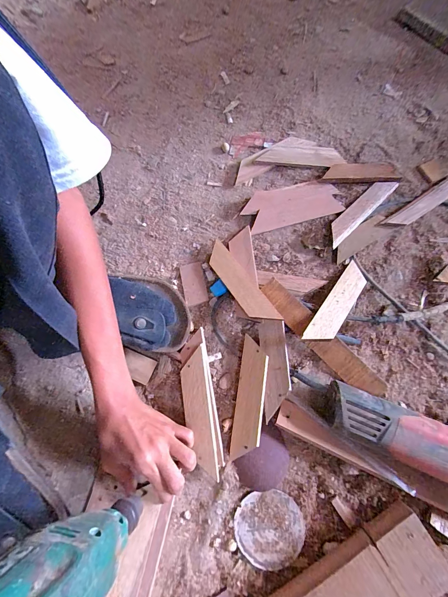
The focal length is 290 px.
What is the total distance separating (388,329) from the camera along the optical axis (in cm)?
41.1

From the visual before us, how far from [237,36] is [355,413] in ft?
2.36

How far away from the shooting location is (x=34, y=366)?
425mm

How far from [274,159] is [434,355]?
1.272 feet

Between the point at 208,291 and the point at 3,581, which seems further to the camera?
the point at 208,291

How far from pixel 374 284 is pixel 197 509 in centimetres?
39.5

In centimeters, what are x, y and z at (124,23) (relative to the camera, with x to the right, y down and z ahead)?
(-22.0, -60.7, 63.4)

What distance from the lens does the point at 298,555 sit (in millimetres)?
344

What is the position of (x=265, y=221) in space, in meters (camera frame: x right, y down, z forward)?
(0.067, -0.125, 0.467)

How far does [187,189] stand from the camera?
19.48 inches

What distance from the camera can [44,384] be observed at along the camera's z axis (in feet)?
1.38

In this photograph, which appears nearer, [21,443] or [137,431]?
[137,431]

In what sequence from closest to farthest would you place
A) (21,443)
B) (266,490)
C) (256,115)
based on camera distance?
(266,490) < (21,443) < (256,115)

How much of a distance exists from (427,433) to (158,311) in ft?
1.17

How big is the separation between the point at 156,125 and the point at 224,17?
32.2 centimetres

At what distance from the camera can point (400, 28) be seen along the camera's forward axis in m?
0.58

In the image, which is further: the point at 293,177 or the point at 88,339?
the point at 293,177

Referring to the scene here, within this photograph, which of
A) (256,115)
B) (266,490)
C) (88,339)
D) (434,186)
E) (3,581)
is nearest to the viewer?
(3,581)

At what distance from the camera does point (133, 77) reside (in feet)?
1.90

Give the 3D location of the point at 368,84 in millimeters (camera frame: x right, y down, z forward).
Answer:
(270, -400, 533)

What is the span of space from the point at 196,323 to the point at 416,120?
0.53 m

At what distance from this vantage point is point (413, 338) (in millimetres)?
411

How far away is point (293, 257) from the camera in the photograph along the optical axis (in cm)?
45.2
